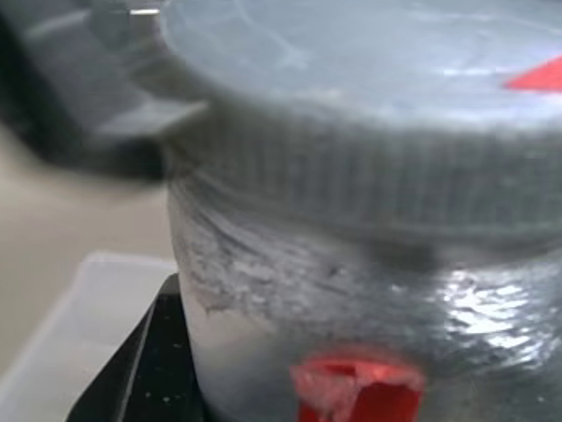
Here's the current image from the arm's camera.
Operator: camera to the spot at (189, 329) distance pls
(A) 63 mm
(B) 42 mm
Robot: (A)
Operator: camera to the spot at (357, 136) distance pls
(A) 5 mm
(B) 11 mm
(C) 23 mm
(D) 50 mm
Robot: (D)
Operator: camera to the spot at (223, 393) distance pls
(A) 113 mm
(B) 211 mm
(C) 32 mm
(D) 60 mm
Robot: (D)
Operator: camera to the spot at (302, 278) distance pls
(A) 107 mm
(B) 53 mm
Robot: (B)
Operator: camera to the spot at (223, 291) distance pls
(A) 121 mm
(B) 56 mm
Robot: (B)
Operator: camera to the spot at (188, 396) distance pls
(A) 63 mm
(B) 36 mm
(C) 21 mm
Robot: (A)
Operator: Compute the depth of the spot at (470, 156) in camera coordinates.
(A) 92 mm
(B) 170 mm
(C) 317 mm
(D) 49 mm
Robot: (D)
